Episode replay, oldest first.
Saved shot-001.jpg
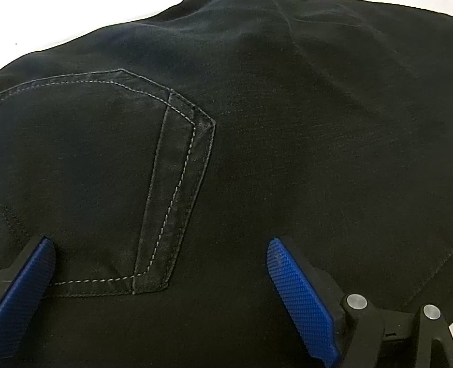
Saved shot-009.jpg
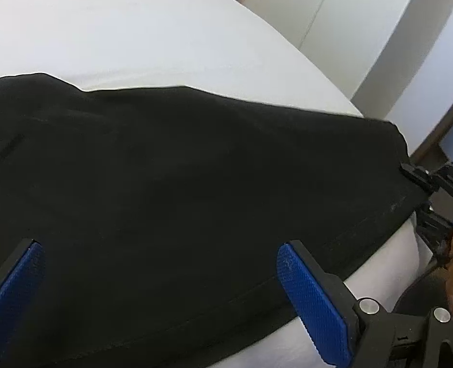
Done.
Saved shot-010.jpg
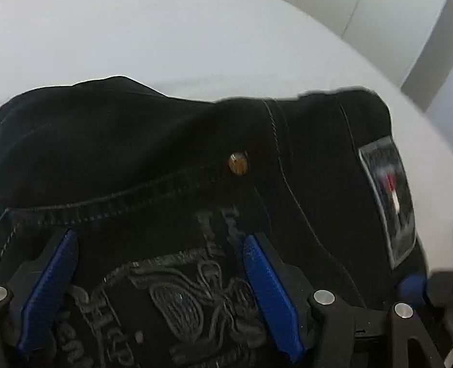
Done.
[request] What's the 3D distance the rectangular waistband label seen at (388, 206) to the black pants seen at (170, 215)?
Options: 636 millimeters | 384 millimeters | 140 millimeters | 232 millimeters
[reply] 140 millimeters
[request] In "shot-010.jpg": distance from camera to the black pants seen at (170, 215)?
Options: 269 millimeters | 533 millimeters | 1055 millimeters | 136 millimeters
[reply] 136 millimeters
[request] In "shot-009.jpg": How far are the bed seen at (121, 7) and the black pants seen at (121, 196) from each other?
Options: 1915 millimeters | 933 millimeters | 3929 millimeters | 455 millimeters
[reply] 455 millimeters
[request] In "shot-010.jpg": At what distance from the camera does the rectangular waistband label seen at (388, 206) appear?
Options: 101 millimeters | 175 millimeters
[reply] 175 millimeters
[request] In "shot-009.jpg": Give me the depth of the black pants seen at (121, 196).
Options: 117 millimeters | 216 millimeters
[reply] 216 millimeters
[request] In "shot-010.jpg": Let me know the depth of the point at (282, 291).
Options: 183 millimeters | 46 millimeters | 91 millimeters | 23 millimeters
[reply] 91 millimeters
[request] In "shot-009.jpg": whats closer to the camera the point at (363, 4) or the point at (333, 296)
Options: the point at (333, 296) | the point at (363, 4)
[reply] the point at (333, 296)
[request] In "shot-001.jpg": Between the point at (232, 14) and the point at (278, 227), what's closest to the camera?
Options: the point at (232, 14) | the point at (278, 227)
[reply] the point at (278, 227)
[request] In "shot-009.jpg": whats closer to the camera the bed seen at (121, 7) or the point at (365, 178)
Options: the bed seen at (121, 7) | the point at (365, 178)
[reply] the point at (365, 178)
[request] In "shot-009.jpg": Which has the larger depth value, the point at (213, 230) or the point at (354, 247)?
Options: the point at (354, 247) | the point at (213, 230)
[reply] the point at (354, 247)
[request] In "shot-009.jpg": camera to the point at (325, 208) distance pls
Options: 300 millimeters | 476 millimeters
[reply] 300 millimeters
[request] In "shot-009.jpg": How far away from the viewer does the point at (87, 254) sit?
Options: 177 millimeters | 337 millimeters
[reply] 177 millimeters
